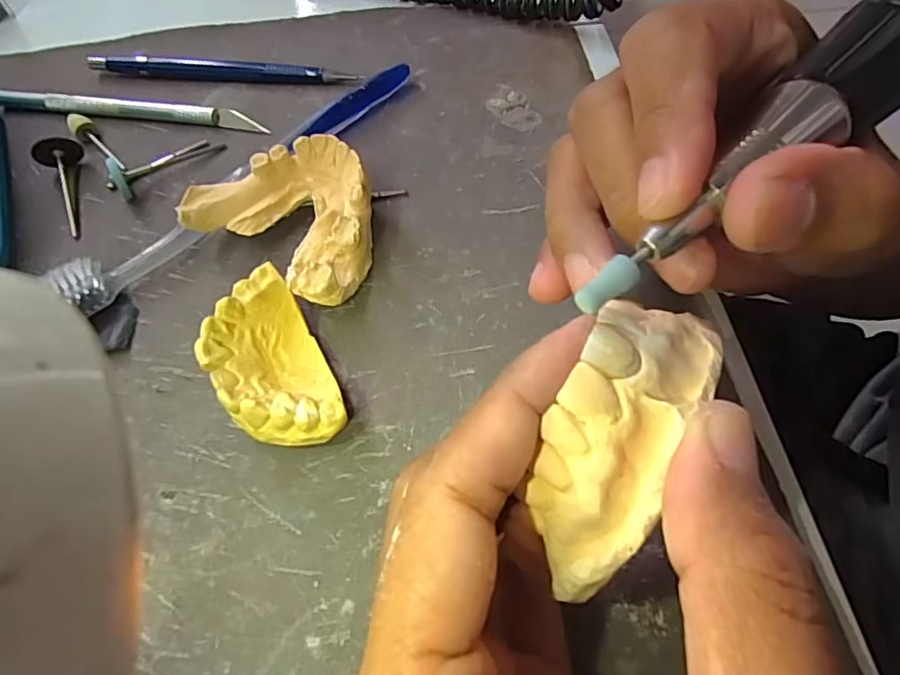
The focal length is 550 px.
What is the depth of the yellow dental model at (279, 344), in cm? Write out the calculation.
Opposite edges: (234, 285), (322, 444)
Physical size across the line of sight ≈ 5.5 cm
Size in pixels = sqrt((322 - 234)^2 + (444 - 285)^2) = 182 px
Distance from the camera = focal length * physical size / size in pixels = 550 * 5.5 / 182 = 16.6 cm
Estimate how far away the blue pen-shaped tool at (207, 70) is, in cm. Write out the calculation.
Opposite edges: (87, 64), (361, 79)
Physical size across the line of sight ≈ 13.5 cm
Size in pixels = sqrt((361 - 87)^2 + (79 - 64)^2) = 274 px
Distance from the camera = focal length * physical size / size in pixels = 550 * 13.5 / 274 = 27.1 cm
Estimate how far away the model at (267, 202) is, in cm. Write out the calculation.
Opposite edges: (177, 218), (372, 218)
Physical size across the line of sight ≈ 7.1 cm
Size in pixels = 372 - 177 = 195 px
Distance from the camera = focal length * physical size / size in pixels = 550 * 7.1 / 195 = 20.0 cm
